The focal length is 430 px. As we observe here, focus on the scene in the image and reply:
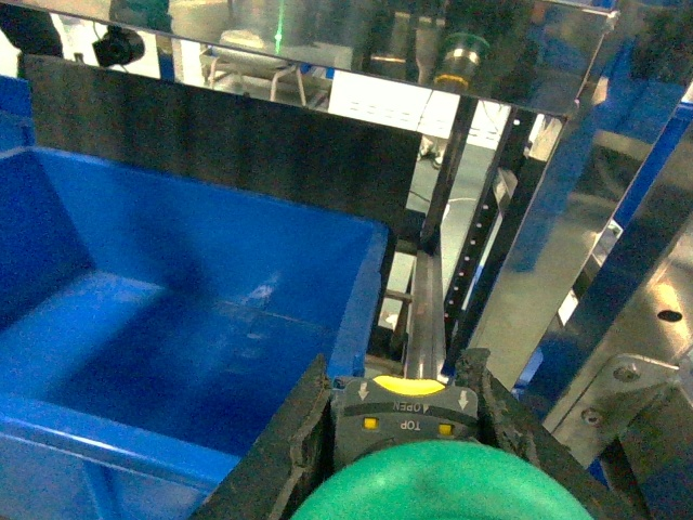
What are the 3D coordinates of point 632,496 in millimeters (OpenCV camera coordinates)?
(189, 154, 296)

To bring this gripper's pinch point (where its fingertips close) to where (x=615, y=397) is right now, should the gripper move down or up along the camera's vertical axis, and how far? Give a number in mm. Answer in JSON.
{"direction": "down", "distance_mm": 60}

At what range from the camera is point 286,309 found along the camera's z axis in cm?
58.8

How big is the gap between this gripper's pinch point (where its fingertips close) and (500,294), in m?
0.14

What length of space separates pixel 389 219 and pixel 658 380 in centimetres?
31.4

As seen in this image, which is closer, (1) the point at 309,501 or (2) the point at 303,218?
(1) the point at 309,501

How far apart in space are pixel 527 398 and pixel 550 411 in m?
0.03

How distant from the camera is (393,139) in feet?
1.56

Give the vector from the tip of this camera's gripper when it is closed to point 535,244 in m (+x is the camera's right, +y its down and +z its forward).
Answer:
(0.077, -0.035, 0.106)

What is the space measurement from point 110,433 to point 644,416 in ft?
1.07

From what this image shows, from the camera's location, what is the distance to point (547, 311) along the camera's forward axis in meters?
0.23

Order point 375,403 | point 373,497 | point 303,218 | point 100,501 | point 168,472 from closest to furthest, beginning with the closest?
point 373,497, point 375,403, point 168,472, point 100,501, point 303,218

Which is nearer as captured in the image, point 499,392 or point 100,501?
point 499,392

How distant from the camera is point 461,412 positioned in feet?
0.28

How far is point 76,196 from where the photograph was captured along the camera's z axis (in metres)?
0.56

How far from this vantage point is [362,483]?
2.55 inches

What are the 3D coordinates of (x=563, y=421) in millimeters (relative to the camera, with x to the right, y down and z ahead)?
(145, 105, 300)

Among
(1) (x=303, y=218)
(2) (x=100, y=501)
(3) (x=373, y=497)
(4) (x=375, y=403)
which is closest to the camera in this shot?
(3) (x=373, y=497)

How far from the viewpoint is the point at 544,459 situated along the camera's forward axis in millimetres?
66

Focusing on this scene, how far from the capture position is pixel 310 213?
20.19 inches

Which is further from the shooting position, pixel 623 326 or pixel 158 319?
pixel 158 319

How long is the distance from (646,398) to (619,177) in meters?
0.17

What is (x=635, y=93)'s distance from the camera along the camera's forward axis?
16.5 cm

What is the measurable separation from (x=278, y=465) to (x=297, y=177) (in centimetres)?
47.2

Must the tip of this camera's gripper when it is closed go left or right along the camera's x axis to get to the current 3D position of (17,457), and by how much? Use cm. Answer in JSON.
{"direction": "left", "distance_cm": 20.9}

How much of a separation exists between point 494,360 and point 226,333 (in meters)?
0.39

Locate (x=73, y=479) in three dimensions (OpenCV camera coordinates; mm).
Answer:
(-170, 127, 265)
